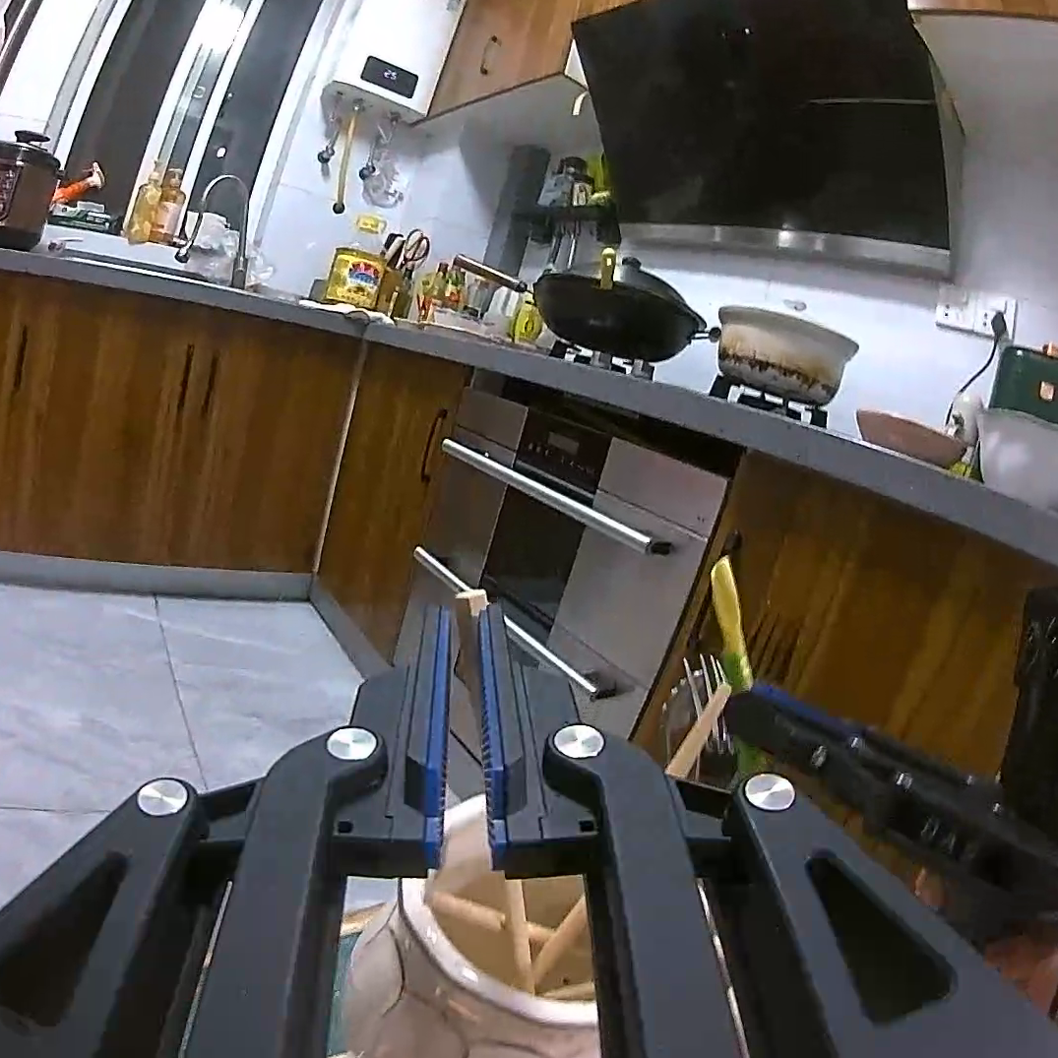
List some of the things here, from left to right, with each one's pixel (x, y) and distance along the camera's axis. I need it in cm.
- yellow can: [355, 278], 168.3 cm
- stainless steel oven: [591, 540], 82.3 cm
- black wok: [609, 305], 106.4 cm
- white cooking pot: [791, 358], 79.3 cm
- brown bowl: [901, 435], 58.1 cm

